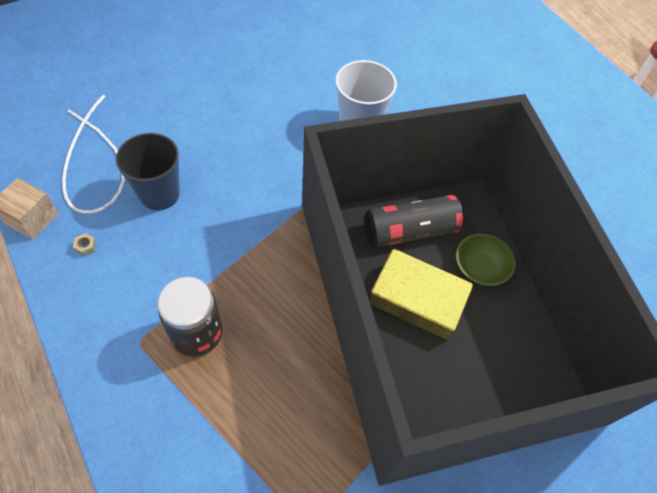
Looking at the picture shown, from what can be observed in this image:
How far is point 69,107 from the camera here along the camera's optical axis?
92.7 cm

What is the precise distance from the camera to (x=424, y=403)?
710mm

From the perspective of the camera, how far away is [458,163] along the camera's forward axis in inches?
33.04

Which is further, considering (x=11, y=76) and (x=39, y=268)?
(x=11, y=76)

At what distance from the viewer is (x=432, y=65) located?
1027 mm

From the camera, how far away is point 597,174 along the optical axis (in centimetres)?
91.9

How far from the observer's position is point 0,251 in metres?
1.770

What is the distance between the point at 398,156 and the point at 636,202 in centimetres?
40.0

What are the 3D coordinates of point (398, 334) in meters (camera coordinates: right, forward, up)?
(0.092, 0.754, -0.116)

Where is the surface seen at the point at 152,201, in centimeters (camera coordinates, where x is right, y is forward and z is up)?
(-24.8, 80.9, 6.3)

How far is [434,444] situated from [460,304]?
25.1 cm

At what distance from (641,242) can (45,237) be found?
862 mm

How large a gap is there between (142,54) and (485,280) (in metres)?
0.690

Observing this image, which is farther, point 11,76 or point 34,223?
point 11,76

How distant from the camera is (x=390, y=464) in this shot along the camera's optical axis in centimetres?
57.6

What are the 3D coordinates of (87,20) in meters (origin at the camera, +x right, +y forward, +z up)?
(-0.433, 1.035, 0.407)

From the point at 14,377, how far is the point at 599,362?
4.902 feet

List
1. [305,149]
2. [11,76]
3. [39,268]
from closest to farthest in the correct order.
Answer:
[305,149], [39,268], [11,76]

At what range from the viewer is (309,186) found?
754 millimetres

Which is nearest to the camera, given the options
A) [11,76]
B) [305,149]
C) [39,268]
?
[305,149]

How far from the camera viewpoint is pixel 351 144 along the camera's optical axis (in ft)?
2.433

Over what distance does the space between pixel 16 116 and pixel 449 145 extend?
0.674 meters
